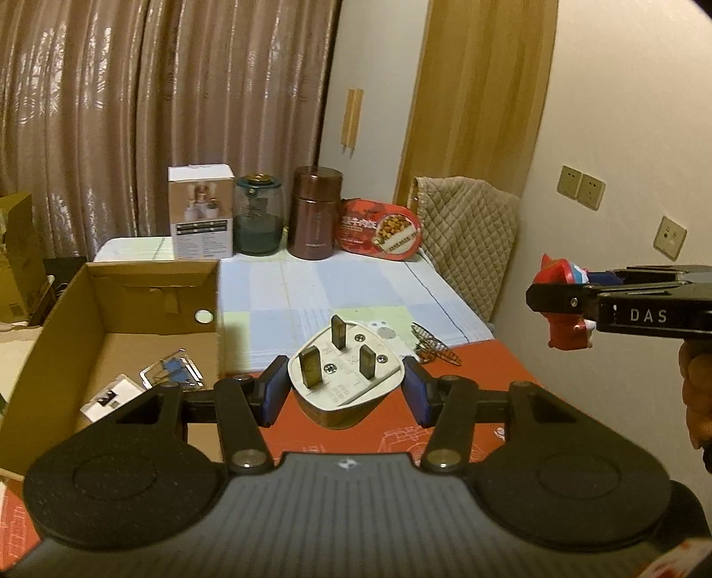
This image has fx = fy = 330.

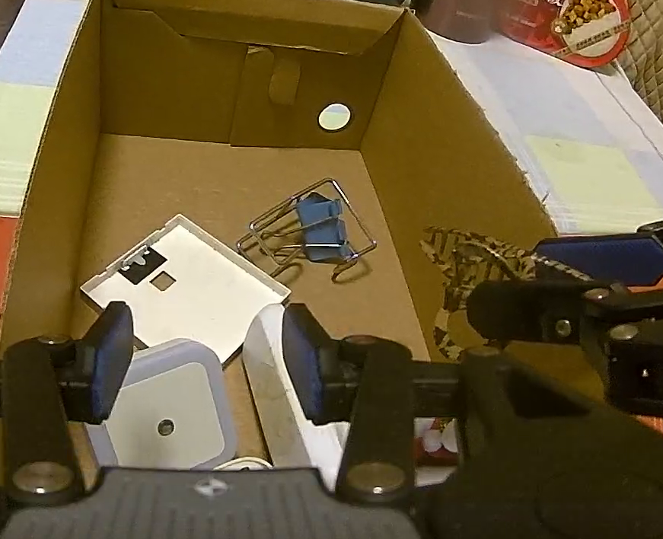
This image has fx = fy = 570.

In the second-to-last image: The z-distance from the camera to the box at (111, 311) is forty-one centimetres.
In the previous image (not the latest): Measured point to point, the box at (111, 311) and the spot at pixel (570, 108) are one hundred twenty-eight centimetres apart.
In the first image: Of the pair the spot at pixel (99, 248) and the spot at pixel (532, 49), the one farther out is the spot at pixel (99, 248).
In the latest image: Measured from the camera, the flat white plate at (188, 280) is thirty-three centimetres away.
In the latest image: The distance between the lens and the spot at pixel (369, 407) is nine centimetres.
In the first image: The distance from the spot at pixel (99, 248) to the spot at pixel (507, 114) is one hundred ninety-one centimetres.
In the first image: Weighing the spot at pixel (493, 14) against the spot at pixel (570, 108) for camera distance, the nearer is the spot at pixel (493, 14).
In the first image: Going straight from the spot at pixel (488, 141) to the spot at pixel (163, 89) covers one hundred thirty-four centimetres.
